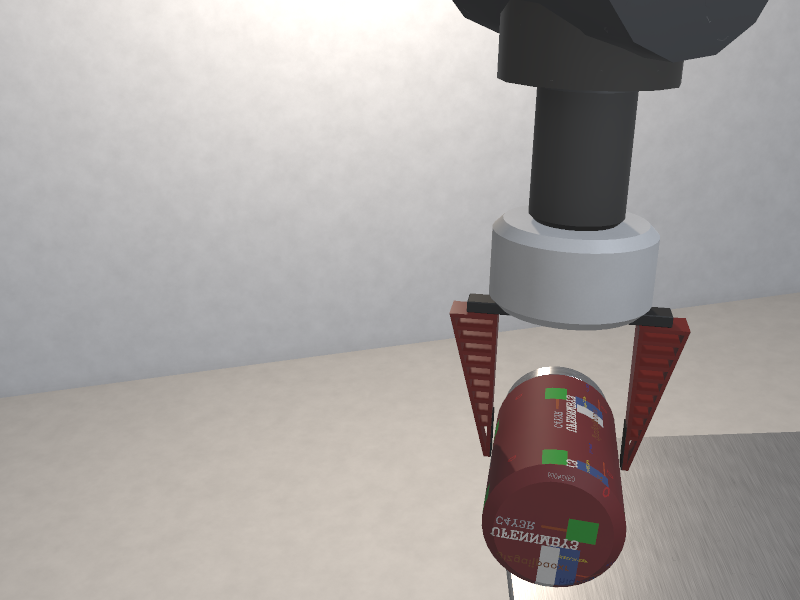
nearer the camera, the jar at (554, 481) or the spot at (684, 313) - the jar at (554, 481)
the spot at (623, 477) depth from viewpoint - 38 in
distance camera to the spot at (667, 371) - 18 in
